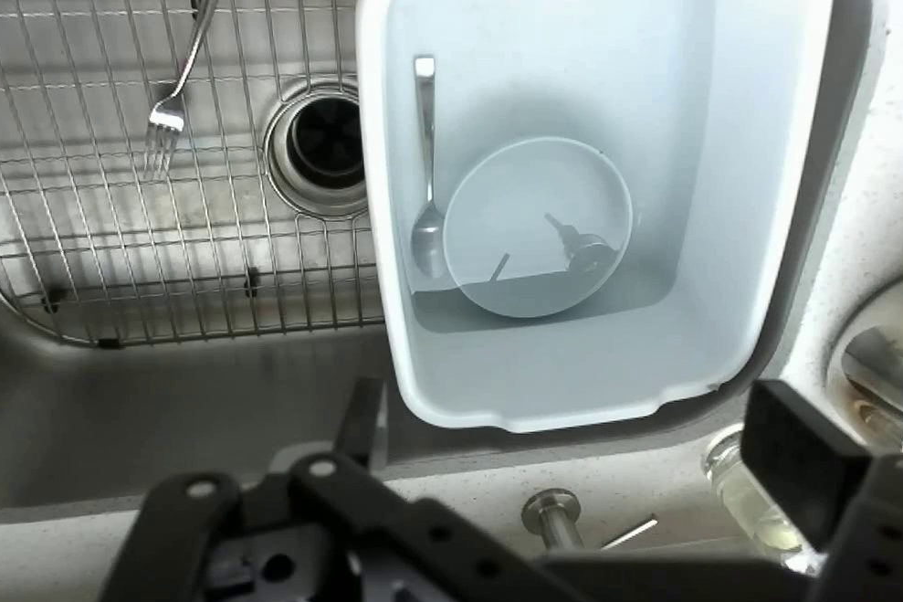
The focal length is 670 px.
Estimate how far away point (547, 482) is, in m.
0.623
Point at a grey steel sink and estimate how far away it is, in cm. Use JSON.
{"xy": [141, 412], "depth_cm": 61.1}
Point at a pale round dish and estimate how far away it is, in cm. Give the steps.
Location: (538, 229)
Edge pixels: (443, 227), (632, 227)
Size in the image = 632 - 443 = 189 px
Real size ≈ 16.7 cm
Depth = focal length * real size / size in the image = 670 * 16.7 / 189 = 59.2 cm
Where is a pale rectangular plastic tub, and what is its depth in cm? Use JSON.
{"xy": [561, 365], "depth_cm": 55.1}
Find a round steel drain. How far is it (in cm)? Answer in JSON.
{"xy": [325, 141], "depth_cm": 63.1}
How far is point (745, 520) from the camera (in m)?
0.628
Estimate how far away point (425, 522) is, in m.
0.094
